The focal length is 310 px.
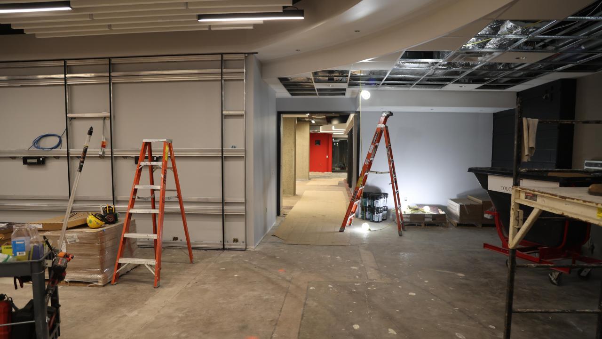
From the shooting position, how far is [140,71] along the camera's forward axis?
4809mm

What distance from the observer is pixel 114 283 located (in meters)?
3.54

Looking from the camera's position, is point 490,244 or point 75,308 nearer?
point 75,308

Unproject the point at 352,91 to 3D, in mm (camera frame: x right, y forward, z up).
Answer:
(1096, 6699, 1667)

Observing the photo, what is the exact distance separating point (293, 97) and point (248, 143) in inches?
114

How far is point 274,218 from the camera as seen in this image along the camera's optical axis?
6.55 meters

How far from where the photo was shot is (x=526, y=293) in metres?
3.39

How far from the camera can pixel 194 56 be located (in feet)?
15.5

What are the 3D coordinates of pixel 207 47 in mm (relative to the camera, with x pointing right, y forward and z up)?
(-1359, 4582, 1770)

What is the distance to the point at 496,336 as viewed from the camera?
257cm

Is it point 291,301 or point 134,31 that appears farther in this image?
point 134,31

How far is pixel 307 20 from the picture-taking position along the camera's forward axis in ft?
12.6

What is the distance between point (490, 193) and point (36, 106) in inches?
285

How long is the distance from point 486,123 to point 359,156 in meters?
2.99

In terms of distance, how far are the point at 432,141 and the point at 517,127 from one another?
4971 millimetres

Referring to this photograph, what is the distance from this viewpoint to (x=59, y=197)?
5.04 meters

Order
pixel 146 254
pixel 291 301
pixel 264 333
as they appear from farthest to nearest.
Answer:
1. pixel 146 254
2. pixel 291 301
3. pixel 264 333

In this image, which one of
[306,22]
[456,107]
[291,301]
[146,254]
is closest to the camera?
[291,301]

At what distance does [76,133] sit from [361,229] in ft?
16.9

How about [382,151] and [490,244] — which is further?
[382,151]

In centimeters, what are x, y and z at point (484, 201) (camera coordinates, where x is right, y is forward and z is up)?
(372, 640, -66)

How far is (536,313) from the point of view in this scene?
3.04 meters

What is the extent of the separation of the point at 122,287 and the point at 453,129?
696 cm
